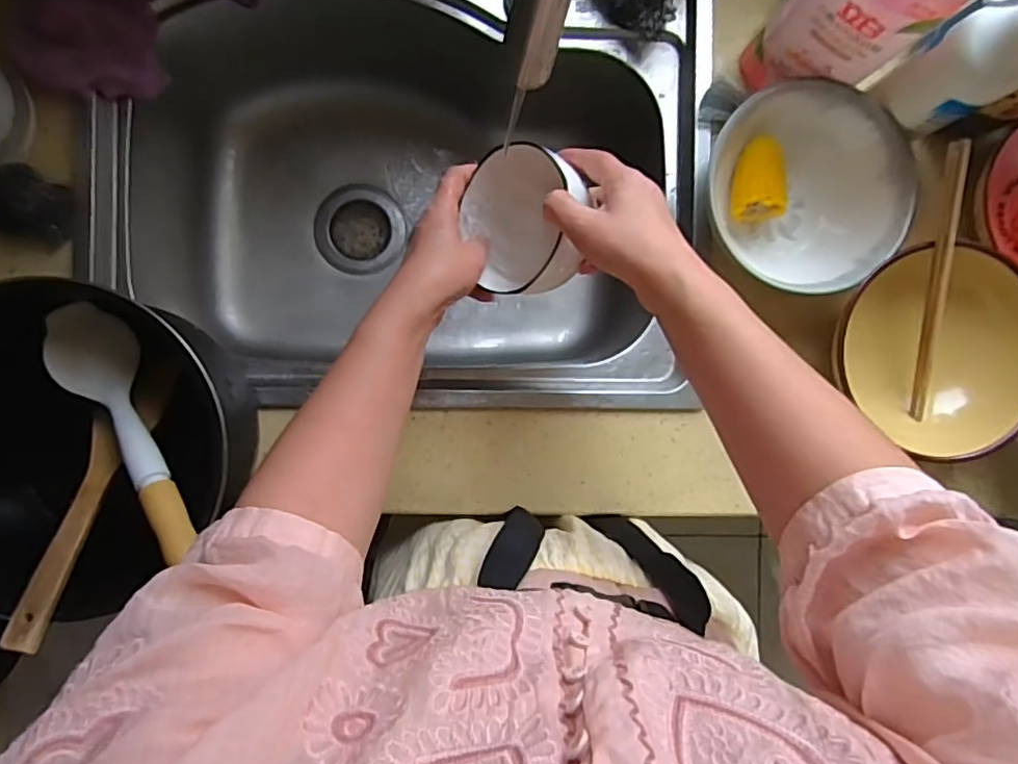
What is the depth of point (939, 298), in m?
0.502
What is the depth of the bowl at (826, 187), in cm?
53.1
